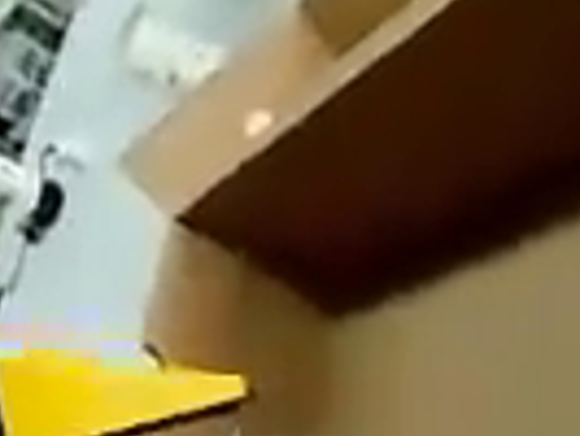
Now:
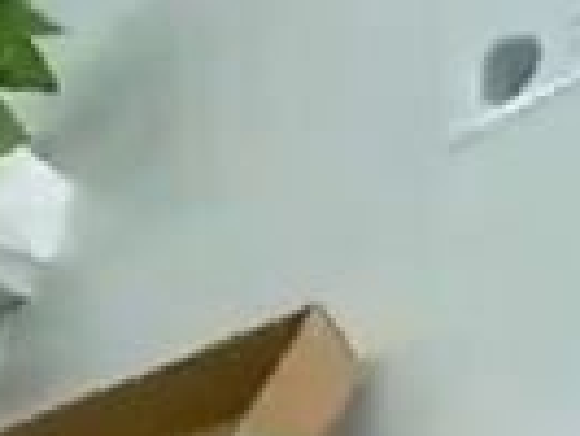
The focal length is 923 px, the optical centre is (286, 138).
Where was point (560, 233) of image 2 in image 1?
out of view
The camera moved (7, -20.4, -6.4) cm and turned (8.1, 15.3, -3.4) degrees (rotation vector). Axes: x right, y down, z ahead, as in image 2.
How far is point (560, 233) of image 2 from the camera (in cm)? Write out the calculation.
Same point in image 1: out of view, so can't triangulate
Depth ~ 37.7 cm
